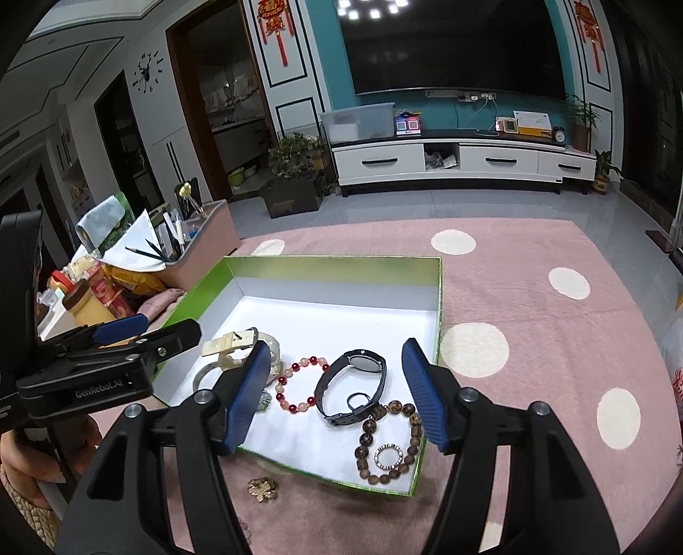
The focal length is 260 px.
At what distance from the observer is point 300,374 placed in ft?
0.822

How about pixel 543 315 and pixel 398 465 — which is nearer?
pixel 398 465

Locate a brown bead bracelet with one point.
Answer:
[389, 444]

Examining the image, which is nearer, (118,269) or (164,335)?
(164,335)

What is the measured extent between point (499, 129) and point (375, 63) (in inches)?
39.57

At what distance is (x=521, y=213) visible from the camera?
1.239 meters

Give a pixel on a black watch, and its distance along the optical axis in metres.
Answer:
(354,384), 0.229 metres

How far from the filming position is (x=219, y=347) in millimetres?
224

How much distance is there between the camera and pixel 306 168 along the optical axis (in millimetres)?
1831

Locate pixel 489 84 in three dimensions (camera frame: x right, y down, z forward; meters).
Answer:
(1.063, -1.349, 1.230)

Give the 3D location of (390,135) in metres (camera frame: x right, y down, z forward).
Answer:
(0.341, -0.918, 1.511)

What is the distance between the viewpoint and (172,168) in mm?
2271

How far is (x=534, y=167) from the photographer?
1.298m

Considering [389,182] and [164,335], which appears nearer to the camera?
[164,335]

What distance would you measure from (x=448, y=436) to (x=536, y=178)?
199.5cm

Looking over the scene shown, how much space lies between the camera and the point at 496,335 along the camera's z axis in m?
0.232

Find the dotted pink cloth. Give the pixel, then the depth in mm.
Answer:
(534,342), 210 mm

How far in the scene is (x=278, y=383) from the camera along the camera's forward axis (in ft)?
0.802

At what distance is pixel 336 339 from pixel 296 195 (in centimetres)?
156.3

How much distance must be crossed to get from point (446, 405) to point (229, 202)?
9.272 feet
